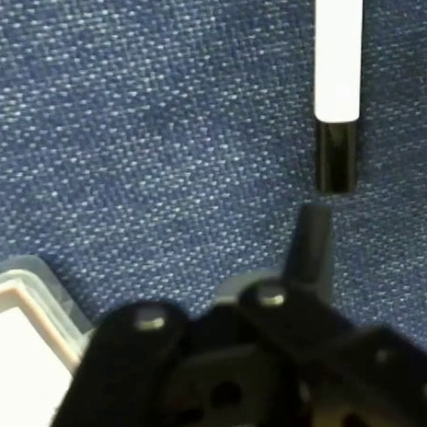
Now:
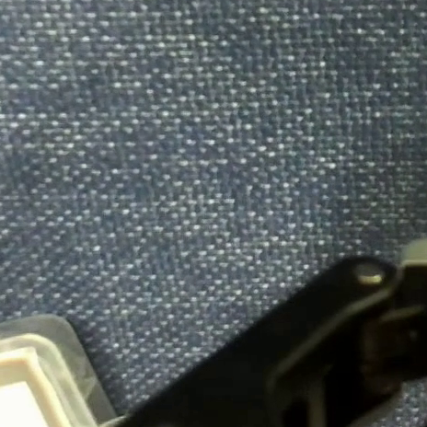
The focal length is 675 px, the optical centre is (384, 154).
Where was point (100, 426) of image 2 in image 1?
[84, 335]
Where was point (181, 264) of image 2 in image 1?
[127, 195]
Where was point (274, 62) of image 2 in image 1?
[174, 22]
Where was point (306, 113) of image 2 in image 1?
[206, 59]
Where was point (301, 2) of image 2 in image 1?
out of view
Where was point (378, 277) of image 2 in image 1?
on the gripper
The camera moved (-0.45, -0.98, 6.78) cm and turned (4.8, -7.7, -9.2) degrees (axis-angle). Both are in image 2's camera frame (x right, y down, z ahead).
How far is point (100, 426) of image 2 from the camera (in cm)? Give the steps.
In image 1: (84, 335)
Lens distortion: small
Corrected for the turn = (84, 335) rotated by (-4.8, 7.7, 9.2) degrees = (153, 344)
Shift in y = 344 - 426 = -82 px
Pixels from centre = 344 - 154 = 190 px
Depth = (focal length * move down - pixels from centre * move ahead) / shift = (675 * (-0.98) - 190 * 6.78) / (-82) = (-661.5 - 1288.2) / (-82) = -1949.7 / (-82) = 23.8 cm
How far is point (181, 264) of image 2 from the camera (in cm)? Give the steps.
In image 1: (127, 195)
Lens distortion: small
Corrected for the turn = (127, 195) rotated by (-4.8, 7.7, 9.2) degrees = (217, 216)
Shift in y = 216 - 264 = -48 px
Pixels from centre = 216 - 154 = 62 px
Depth = (focal length * move down - pixels from centre * move ahead) / shift = (675 * (-0.98) - 62 * 6.78) / (-48) = (-661.5 - 420.36) / (-48) = -1081.86 / (-48) = 22.5 cm
